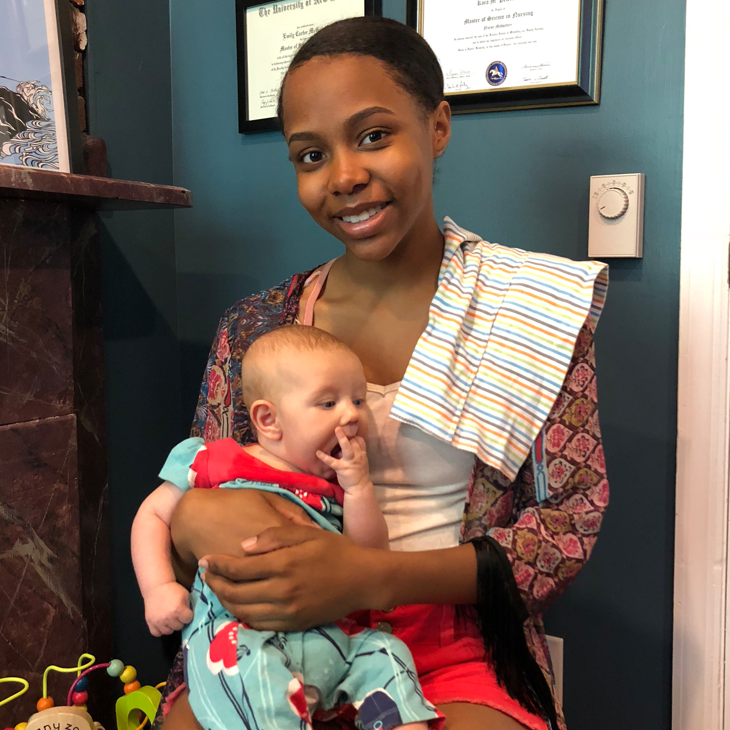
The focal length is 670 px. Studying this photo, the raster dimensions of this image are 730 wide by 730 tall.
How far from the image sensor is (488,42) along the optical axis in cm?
138

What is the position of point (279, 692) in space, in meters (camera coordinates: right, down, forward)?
(-0.10, 0.37, 0.76)

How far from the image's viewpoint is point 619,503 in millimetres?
1367

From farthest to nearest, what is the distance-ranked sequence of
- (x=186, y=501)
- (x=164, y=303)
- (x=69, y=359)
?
(x=164, y=303)
(x=69, y=359)
(x=186, y=501)

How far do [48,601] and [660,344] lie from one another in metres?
1.36

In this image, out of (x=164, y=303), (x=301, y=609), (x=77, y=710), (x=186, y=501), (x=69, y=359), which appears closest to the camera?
(x=301, y=609)

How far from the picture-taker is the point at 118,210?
5.49ft

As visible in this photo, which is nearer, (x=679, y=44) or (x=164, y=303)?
(x=679, y=44)

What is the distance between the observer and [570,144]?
135 cm

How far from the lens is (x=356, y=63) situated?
101cm

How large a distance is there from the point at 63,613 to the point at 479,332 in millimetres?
1097

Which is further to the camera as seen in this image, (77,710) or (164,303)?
(164,303)

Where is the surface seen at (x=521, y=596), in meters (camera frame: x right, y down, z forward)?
(0.22, 0.33, 0.96)

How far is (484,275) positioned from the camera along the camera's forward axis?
3.61 feet

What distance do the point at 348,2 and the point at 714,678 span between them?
5.34 feet

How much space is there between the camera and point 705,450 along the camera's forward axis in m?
1.26

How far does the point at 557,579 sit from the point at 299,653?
1.27 ft

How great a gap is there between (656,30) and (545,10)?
214 mm

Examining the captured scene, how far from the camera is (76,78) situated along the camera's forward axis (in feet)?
5.08

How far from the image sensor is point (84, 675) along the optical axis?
48.8 inches

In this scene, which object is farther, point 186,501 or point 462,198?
point 462,198

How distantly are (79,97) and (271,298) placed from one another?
78cm

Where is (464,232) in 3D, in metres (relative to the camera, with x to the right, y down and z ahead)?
(0.17, -0.23, 1.18)
